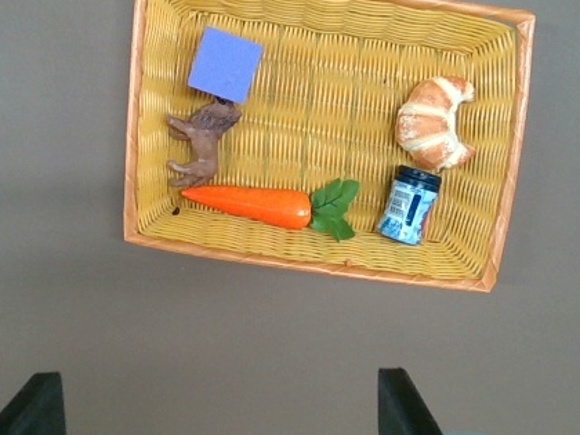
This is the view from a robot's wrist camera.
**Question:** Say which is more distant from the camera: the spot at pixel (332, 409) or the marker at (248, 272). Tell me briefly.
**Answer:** I can't tell, because I don't see any marker.

